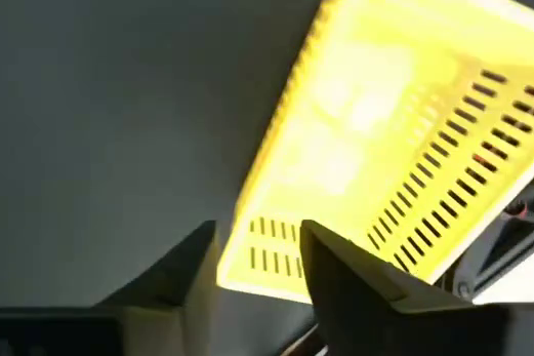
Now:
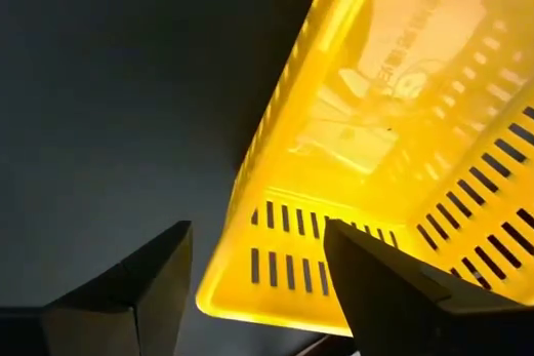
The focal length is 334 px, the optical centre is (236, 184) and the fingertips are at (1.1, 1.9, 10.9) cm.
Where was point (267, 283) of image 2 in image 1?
[261, 269]
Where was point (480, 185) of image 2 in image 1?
[408, 194]
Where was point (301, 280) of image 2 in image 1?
[284, 268]
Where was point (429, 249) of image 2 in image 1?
[375, 249]
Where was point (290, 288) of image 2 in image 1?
[277, 273]
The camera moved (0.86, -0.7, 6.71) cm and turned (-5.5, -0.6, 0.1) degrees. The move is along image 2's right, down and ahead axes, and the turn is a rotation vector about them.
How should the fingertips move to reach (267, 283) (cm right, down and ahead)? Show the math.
Same point in image 1: (261, 269)
Lens distortion: small
With the camera's turn undone = (261, 269) rotated by (5.5, 0.6, -0.1) degrees = (264, 236)
Shift in y = 236 - 283 = -47 px
Pixels from centre = 236 - 184 = 52 px
Depth = (focal length × move down - pixels from centre × move ahead) / shift = (334 × (-0.7) - 52 × 6.71) / (-47) = (-233.8 - 348.92) / (-47) = -582.72 / (-47) = 12.4 cm
Right of the camera = (x - centre x) × depth / focal length = (267 - 236) × 12.4 / 334 = 1.2 cm
Down from the camera = (y - centre y) × depth / focal length = (283 - 184) × 12.4 / 334 = 3.7 cm
Offset = (right, down, depth) - fingertips = (1.2, 3.7, 12.4) - (1.1, 1.9, 10.9) = (0.1, 1.8, 1.5) cm
Would the fingertips close on that exact spot? no
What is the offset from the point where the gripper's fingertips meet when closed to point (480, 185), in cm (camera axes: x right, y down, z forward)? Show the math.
Same point in image 1: (408, 194)
Lens distortion: small
With the camera's turn undone = (408, 194) rotated by (5.5, 0.6, -0.1) degrees = (413, 162)
Shift in x = 413 - 480 = -67 px
Pixels from centre = 413 - 236 = 177 px
Depth = (focal length × move right - pixels from centre × move ahead) / shift = (334 × 0.86 - 177 × 6.71) / (-67) = (287.24 - 1187.67) / (-67) = -900.43 / (-67) = 13.4 cm
Right of the camera = (x - centre x) × depth / focal length = (480 - 236) × 13.4 / 334 = 9.8 cm
Down from the camera = (y - centre y) × depth / focal length = (185 - 184) × 13.4 / 334 = 0.0 cm
Offset = (right, down, depth) - fingertips = (9.8, 0.0, 13.4) - (1.1, 1.9, 10.9) = (8.7, -1.9, 2.5) cm
Would the fingertips close on that exact spot? no
